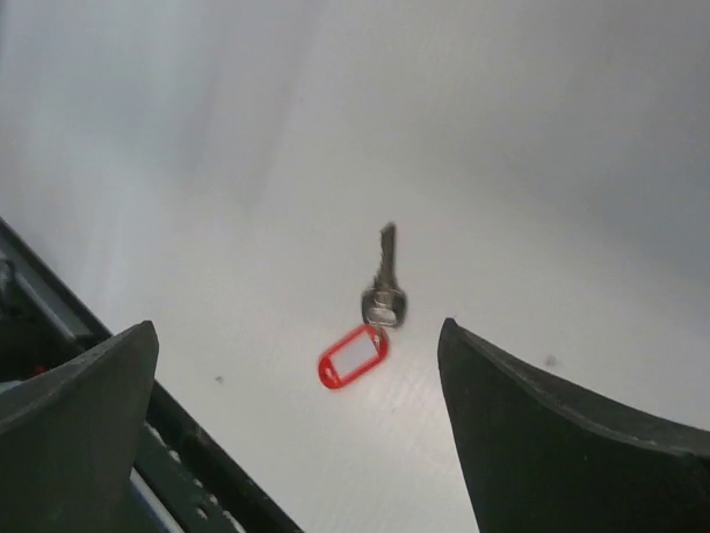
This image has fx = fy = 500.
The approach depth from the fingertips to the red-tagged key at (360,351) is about 2.3 in.
